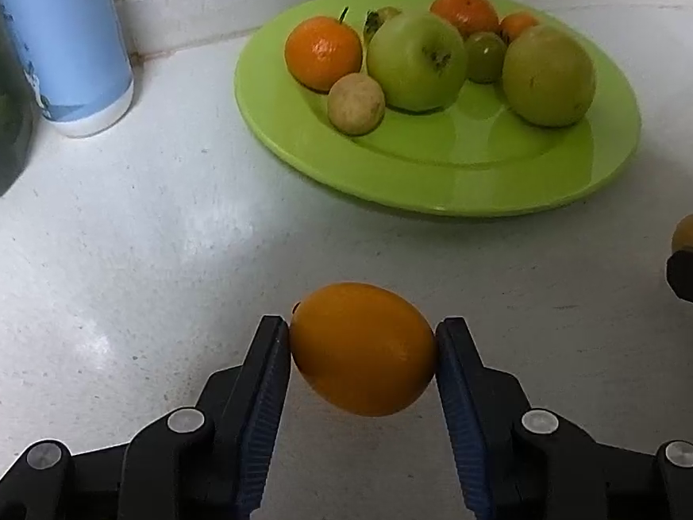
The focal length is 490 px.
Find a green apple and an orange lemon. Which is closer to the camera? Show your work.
Green apple: pixel (417, 63), depth ~ 21.7 cm
Orange lemon: pixel (364, 348), depth ~ 10.9 cm
Depths: 10.9 < 21.7
Closer to the camera: orange lemon
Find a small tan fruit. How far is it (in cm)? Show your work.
Pixel: (356, 102)
Edge pixels: (333, 127), (377, 83)
Size in pixels = sqrt((377 - 333)**2 + (127 - 83)**2) = 62 px
Physical size ~ 2.9 cm
Depth = focal length * physical size / size in pixels = 490 * 2.9 / 62 = 22.9 cm
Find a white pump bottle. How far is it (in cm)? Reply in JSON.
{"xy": [59, 1], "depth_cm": 18.4}
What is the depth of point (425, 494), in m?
0.128
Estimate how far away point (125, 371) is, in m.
0.153
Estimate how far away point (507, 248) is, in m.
0.193
